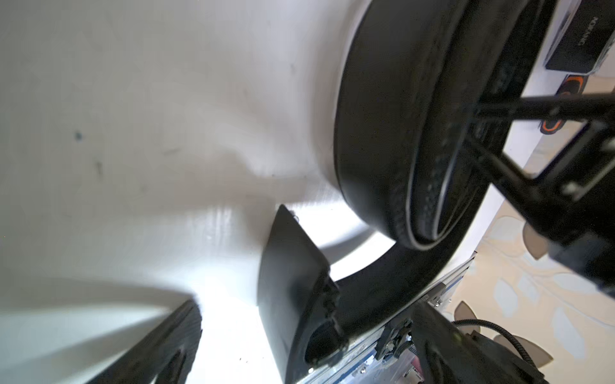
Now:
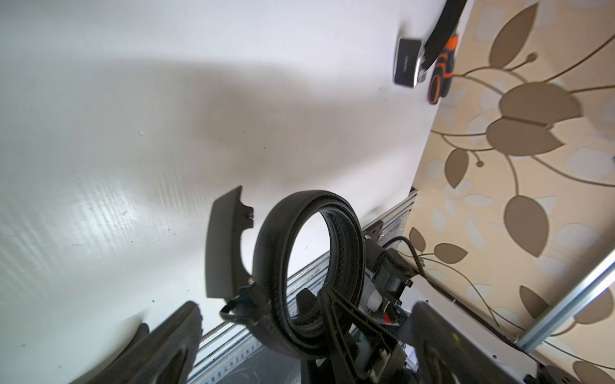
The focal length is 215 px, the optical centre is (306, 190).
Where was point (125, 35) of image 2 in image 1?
out of view
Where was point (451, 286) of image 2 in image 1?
out of view
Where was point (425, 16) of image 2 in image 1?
out of view
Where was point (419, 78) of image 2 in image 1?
[599, 64]
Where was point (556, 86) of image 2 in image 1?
out of view
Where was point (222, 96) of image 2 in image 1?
out of view
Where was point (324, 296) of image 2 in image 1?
moved
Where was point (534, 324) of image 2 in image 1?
out of view
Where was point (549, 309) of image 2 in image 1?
out of view
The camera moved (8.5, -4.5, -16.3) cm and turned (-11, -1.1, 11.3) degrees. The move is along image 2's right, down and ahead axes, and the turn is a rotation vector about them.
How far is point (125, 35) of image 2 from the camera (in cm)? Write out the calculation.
Match in image 1: out of view, so can't triangulate
Depth ≈ 14.4 cm
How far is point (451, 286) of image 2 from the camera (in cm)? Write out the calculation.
Match in image 1: out of view, so can't triangulate
Depth ≈ 72.0 cm
